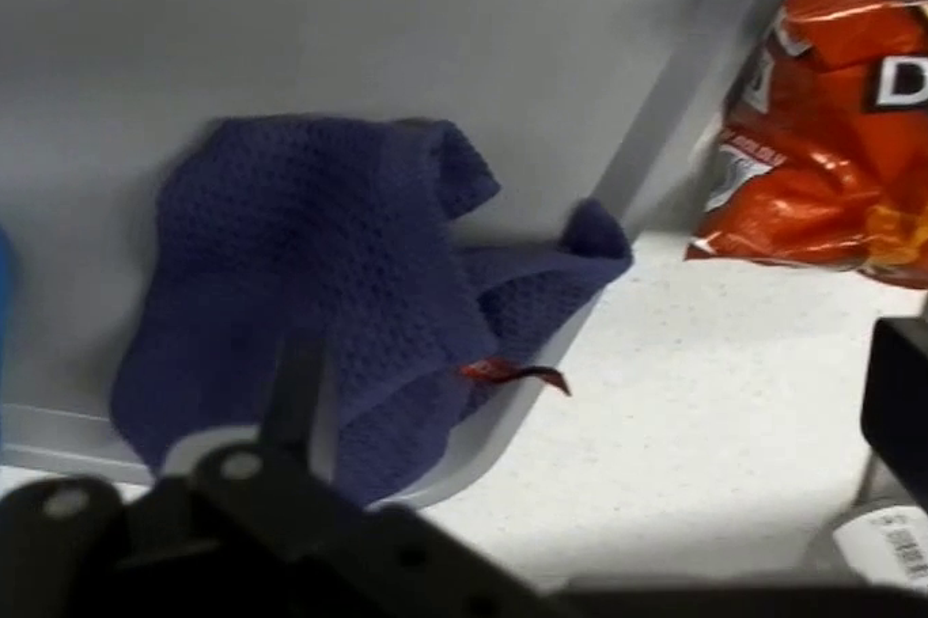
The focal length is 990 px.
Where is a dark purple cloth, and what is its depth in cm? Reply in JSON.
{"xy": [311, 203], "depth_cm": 33.7}
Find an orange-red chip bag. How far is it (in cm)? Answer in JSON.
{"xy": [848, 169], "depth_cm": 35.6}
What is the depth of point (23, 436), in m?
0.405
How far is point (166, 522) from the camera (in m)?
0.112
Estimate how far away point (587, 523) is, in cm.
52.5
